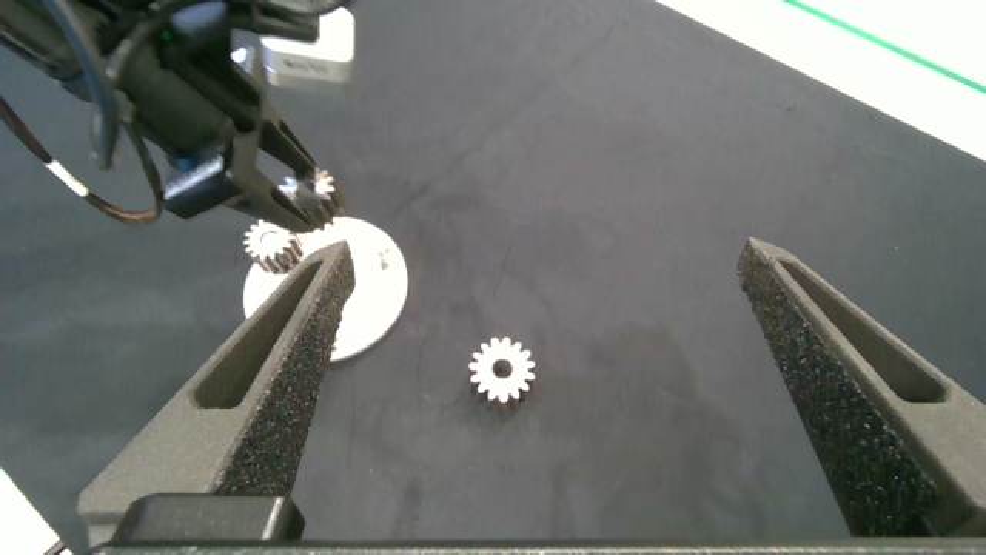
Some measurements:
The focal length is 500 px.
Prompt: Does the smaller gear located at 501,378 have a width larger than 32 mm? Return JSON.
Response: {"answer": true}

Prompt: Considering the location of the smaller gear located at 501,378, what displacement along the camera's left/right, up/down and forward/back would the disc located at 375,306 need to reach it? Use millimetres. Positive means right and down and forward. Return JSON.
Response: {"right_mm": 107, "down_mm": 57, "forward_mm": -24}

